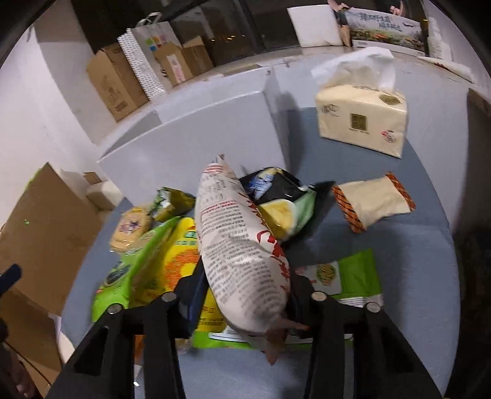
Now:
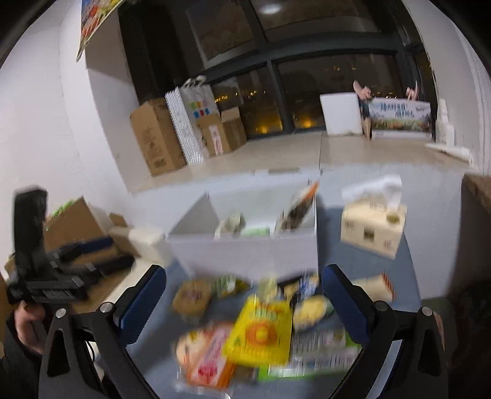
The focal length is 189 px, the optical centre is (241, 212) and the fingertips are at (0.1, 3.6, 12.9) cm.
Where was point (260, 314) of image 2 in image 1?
[191, 239]
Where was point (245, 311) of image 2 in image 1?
[172, 236]
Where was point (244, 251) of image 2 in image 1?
[179, 143]
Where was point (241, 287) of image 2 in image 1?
[185, 204]
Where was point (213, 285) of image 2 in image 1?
[151, 208]
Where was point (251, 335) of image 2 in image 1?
[173, 273]
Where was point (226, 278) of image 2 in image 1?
[161, 193]
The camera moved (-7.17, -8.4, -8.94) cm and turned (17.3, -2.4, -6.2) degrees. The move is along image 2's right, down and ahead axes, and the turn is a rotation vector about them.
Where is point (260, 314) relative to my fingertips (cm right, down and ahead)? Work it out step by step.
Match in image 1: (191, 239)
Lens distortion: large, but it has little effect on this depth
Without the rotation = (191, 239) rotated by (-17.3, 2.4, 6.2) degrees = (189, 295)
Parallax in x = 189 − 260 = -71 px
Pixels from centre = 189 − 241 = -52 px
Depth = (focal length × move right − pixels from centre × move ahead) / parallax = (189 × (-7.17) − (-52) × (-8.94)) / (-71) = (-1355.13 − 464.88) / (-71) = -1820.01 / (-71) = 25.6 cm
Right of the camera ≈ 3.0 cm
Down from the camera ≈ 15.5 cm
Offset = (right, down, depth) − fingertips = (3.0, 15.5, 25.6) − (0.1, 3.6, 12.9) = (2.9, 11.9, 12.7) cm
Between the fingers? no
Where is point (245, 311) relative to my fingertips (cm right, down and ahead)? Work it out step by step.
Match in image 1: (172, 236)
Lens distortion: large, but it has little effect on this depth
Without the rotation = (172, 236) rotated by (-17.3, 2.4, 6.2) degrees = (170, 289)
Parallax in x = 170 − 245 = -75 px
Pixels from centre = 170 − 241 = -71 px
Depth = (focal length × move right − pixels from centre × move ahead) / parallax = (189 × (-7.17) − (-71) × (-8.94)) / (-75) = (-1355.13 − 634.74) / (-75) = -1989.87 / (-75) = 26.5 cm
Right of the camera ≈ 0.7 cm
Down from the camera ≈ 15.3 cm
Offset = (right, down, depth) − fingertips = (0.7, 15.3, 26.5) − (0.1, 3.6, 12.9) = (0.6, 11.7, 13.6) cm
Between the fingers? no
